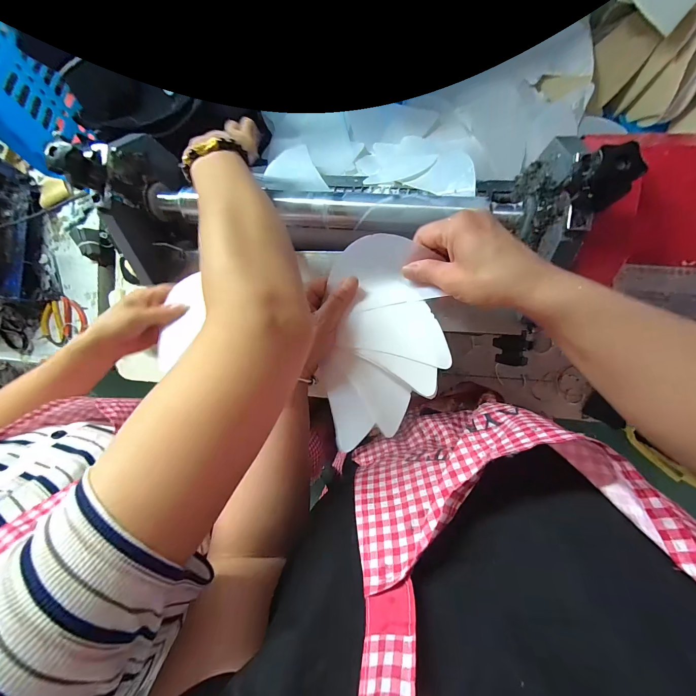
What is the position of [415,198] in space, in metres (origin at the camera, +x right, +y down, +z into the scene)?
(0.078, -0.173, 0.355)

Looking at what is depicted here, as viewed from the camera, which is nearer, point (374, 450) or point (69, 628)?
point (69, 628)

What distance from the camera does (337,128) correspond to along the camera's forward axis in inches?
21.67

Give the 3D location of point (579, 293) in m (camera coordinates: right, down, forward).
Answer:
(0.170, -0.040, 0.226)

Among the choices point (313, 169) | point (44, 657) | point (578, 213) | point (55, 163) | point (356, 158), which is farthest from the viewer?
point (356, 158)

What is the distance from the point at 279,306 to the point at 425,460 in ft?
0.520

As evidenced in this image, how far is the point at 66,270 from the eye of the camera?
0.704m

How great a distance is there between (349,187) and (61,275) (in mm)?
711

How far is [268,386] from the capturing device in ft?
0.640

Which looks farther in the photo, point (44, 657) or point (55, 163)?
point (55, 163)

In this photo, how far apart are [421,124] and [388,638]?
25.08 inches

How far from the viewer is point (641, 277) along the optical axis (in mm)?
362

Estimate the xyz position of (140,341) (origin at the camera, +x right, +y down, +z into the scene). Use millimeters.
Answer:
(-267, -9, 395)

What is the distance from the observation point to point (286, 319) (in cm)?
20.1

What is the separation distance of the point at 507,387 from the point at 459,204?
1.179ft

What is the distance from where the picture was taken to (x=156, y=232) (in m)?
0.426

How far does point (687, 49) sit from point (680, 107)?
69mm

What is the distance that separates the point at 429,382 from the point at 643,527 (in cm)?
16.8

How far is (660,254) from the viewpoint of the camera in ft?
1.162

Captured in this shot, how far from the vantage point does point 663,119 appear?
477mm

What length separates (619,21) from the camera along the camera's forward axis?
454 mm

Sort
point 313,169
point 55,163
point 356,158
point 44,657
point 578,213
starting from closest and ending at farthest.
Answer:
1. point 44,657
2. point 578,213
3. point 55,163
4. point 313,169
5. point 356,158
